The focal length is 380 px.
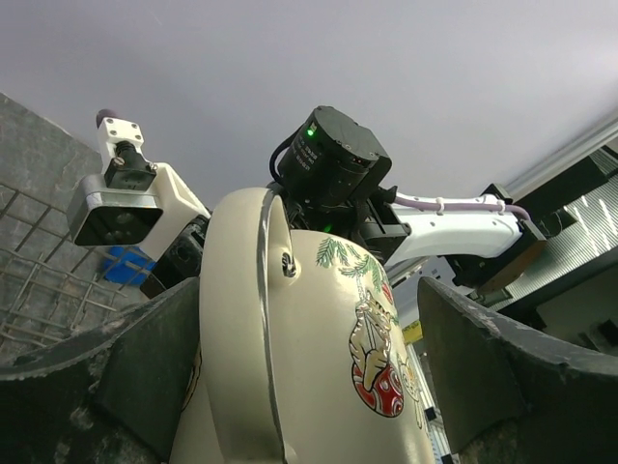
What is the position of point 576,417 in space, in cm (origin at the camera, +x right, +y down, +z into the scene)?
(4.1, 2.9, 5.8)

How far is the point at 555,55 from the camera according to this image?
2.216 ft

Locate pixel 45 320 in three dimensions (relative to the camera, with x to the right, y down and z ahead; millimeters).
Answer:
(-288, 95, 398)

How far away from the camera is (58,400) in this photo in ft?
0.206

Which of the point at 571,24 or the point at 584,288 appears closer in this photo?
the point at 571,24

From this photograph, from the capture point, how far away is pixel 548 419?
0.212 ft

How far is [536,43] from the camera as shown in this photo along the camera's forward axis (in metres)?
0.656

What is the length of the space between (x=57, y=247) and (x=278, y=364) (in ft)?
1.425

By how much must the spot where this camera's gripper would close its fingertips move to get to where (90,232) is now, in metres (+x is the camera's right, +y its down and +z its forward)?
(-0.124, -0.019, 0.061)

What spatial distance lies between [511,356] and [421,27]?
2.158 feet

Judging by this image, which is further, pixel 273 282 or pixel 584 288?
pixel 584 288

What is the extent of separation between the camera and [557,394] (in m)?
0.062

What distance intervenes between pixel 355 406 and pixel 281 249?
5.7 centimetres

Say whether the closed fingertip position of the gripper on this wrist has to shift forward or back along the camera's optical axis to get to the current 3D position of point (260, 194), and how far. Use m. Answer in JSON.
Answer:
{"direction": "back", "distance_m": 0.037}

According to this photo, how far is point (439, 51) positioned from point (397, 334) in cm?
63.1

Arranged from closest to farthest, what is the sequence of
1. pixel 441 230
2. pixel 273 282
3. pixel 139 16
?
pixel 273 282, pixel 441 230, pixel 139 16

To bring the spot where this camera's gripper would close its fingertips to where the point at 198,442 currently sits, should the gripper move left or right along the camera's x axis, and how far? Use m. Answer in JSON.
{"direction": "left", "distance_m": 0.031}

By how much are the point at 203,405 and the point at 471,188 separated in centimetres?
85.1

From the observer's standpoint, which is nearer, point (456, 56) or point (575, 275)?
point (456, 56)

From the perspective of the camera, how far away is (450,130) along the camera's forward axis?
0.751 m

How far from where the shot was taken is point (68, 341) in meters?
0.085

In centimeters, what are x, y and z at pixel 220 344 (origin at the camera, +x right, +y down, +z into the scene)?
(-2.3, 2.7, 9.0)

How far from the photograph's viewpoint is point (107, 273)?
0.487 metres

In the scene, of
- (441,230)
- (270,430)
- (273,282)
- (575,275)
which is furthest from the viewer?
(575,275)

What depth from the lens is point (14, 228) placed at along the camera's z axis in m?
0.434

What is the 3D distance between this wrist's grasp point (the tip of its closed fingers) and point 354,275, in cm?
1.8

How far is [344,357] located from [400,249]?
241 millimetres
